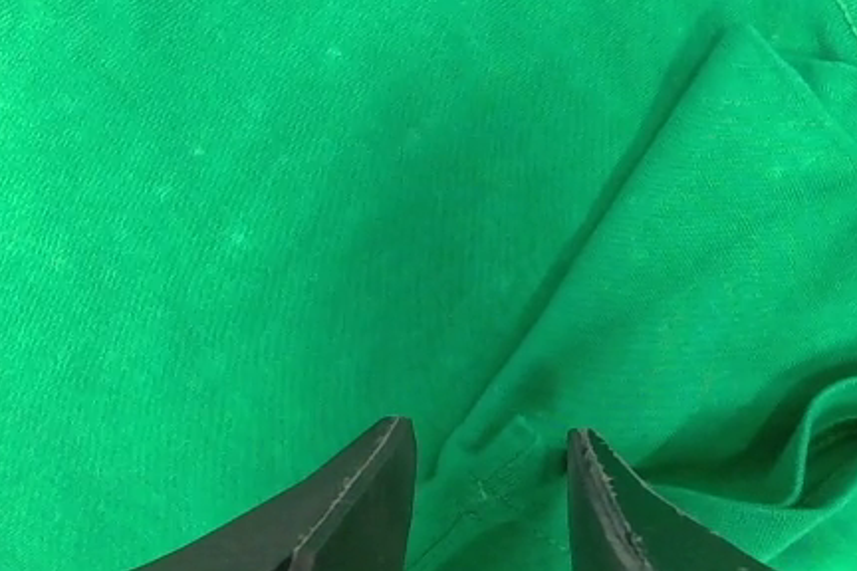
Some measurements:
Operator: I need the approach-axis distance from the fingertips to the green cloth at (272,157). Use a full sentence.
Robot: The forward offset of the green cloth from the gripper's fingertips along the gripper's axis is 41 mm.
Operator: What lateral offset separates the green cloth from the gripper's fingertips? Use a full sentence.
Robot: The horizontal offset in the image from the tool tip to the green cloth is 42 mm left.
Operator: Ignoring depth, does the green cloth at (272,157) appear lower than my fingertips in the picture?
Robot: No.
